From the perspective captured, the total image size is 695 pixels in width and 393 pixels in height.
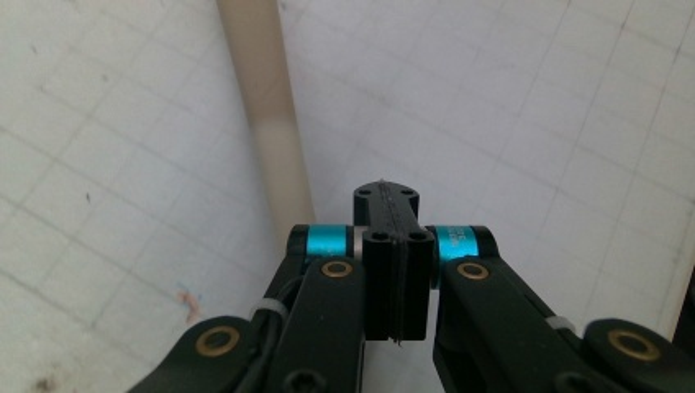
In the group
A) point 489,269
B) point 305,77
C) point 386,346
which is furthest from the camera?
point 305,77

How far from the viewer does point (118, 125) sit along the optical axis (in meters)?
0.13

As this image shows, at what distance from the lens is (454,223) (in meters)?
0.13

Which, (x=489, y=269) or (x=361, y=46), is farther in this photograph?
(x=361, y=46)

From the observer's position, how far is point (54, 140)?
0.427 feet

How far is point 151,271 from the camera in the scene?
12.0 centimetres

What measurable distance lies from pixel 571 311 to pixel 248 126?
132 millimetres

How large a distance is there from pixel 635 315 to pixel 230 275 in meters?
0.14

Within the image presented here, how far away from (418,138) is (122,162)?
0.358ft

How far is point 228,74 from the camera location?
0.14 m

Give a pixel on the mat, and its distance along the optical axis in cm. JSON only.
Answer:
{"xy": [533, 123], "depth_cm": 13.6}

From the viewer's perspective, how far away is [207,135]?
0.432ft

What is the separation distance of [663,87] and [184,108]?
0.618 ft

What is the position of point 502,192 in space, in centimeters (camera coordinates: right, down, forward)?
(5.6, -0.2, 13.0)

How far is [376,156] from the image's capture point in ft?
0.43

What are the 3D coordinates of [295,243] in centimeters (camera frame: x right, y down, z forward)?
(-1.2, 1.1, 8.2)

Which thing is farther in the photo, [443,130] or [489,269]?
[443,130]

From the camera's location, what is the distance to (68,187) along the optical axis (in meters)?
0.13
